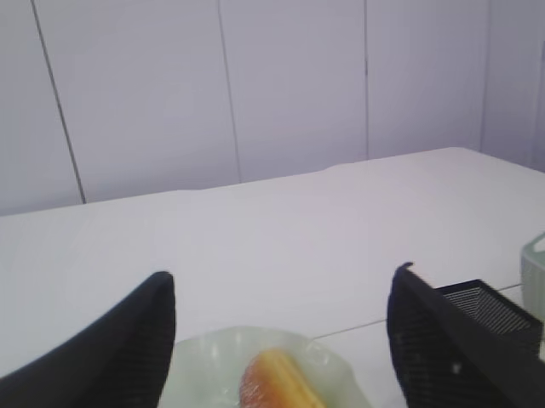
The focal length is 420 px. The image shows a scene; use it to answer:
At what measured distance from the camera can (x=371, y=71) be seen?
1.049 metres

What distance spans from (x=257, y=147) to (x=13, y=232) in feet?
1.829

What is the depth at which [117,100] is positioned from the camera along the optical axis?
91.6 centimetres

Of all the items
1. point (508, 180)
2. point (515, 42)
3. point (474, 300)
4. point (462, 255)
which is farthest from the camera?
point (515, 42)

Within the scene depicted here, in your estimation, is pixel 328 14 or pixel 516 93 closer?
pixel 328 14

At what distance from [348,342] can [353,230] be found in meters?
0.300

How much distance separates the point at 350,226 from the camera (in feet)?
2.548

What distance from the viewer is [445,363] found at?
0.084 meters

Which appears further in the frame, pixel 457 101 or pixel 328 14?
pixel 457 101

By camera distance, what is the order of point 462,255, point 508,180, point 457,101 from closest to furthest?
point 462,255 < point 508,180 < point 457,101

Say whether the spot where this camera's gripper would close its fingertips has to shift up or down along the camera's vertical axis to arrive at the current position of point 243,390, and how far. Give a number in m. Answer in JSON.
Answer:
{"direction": "down", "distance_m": 0.136}

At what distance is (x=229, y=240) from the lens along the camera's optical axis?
2.477ft

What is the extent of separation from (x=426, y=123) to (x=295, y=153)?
0.381 metres

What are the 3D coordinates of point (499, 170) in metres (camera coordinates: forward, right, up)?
(1.021, 0.547, 0.047)

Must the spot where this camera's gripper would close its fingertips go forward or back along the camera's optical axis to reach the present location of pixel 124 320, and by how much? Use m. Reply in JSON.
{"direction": "back", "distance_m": 0.031}

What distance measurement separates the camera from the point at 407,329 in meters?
0.103

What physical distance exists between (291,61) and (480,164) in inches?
21.51

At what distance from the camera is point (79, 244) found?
0.787 metres

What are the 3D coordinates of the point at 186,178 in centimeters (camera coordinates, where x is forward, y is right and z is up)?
(101.9, -21.0, 2.9)

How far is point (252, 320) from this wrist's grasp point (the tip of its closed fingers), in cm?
43.6

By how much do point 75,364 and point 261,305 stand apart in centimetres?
50.7

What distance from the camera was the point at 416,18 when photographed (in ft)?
3.368

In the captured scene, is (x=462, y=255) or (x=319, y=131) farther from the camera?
(x=319, y=131)

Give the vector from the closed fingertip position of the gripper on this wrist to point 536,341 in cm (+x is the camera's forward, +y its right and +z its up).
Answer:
(20.9, 20.3, -8.7)

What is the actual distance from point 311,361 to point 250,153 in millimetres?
705

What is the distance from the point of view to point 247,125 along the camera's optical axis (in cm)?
101.1

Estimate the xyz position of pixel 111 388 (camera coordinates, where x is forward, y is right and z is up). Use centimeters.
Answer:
(7.8, -3.0, -3.7)
